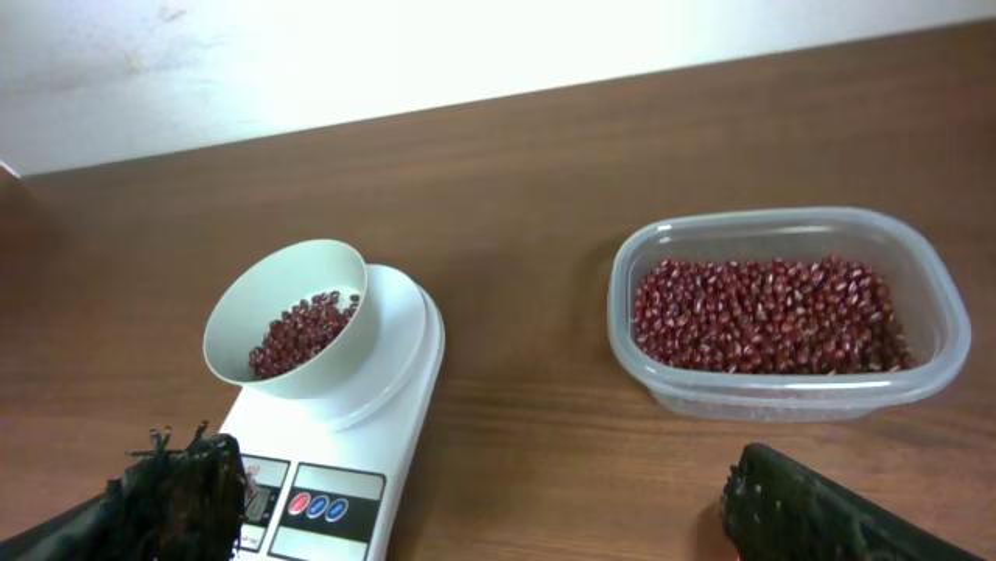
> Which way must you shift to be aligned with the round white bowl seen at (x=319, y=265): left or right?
left
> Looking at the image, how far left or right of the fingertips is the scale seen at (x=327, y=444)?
left 4.4 inches
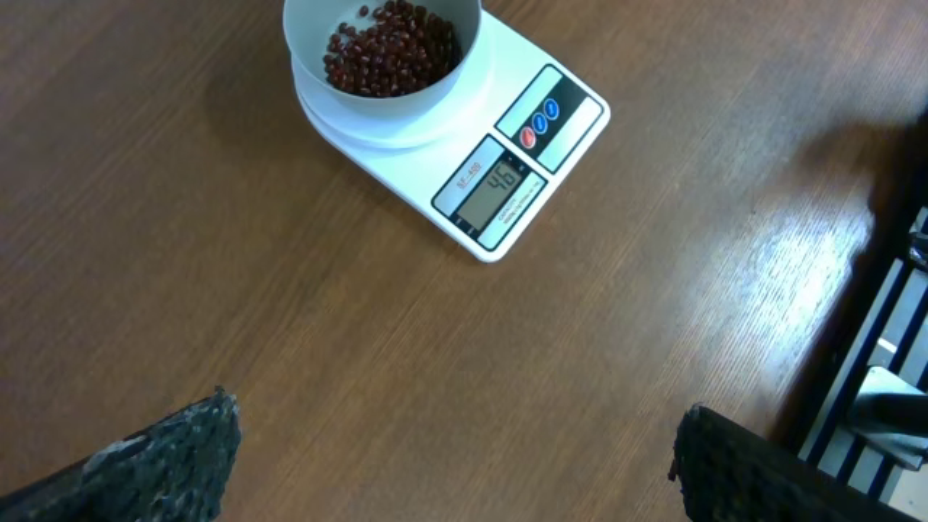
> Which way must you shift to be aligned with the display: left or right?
right
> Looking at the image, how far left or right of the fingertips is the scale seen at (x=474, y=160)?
right 0.3 inches
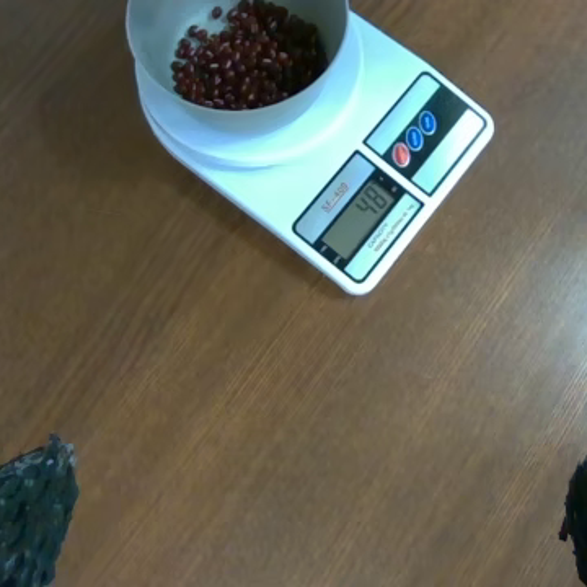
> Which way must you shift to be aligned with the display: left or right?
right
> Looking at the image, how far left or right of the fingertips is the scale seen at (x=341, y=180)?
right 0.3 inches
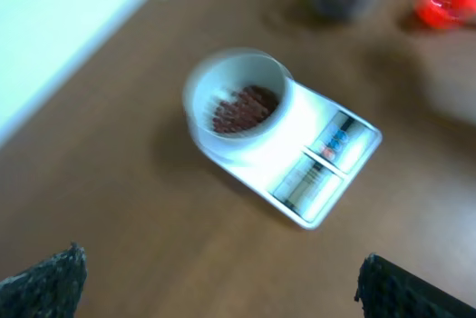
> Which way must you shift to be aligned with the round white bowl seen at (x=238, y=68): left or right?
right
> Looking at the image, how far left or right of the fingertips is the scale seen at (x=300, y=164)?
right 3.5 inches
